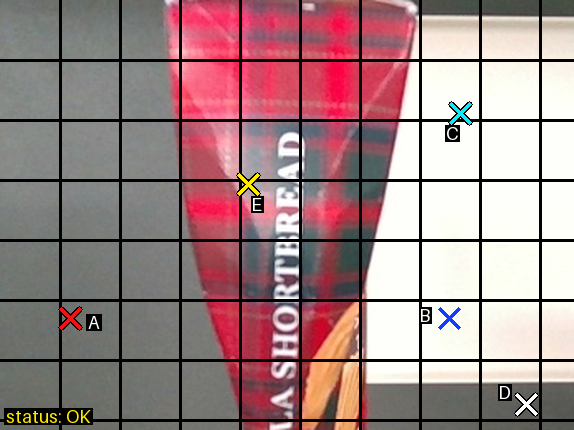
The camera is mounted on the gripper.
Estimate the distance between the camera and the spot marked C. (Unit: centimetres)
~46.6 cm
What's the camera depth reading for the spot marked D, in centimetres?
~47.2 cm
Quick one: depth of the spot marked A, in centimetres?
~49.0 cm
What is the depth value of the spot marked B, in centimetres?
~47.2 cm
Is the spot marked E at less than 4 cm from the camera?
No
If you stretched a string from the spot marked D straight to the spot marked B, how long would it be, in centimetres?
~9.3 cm
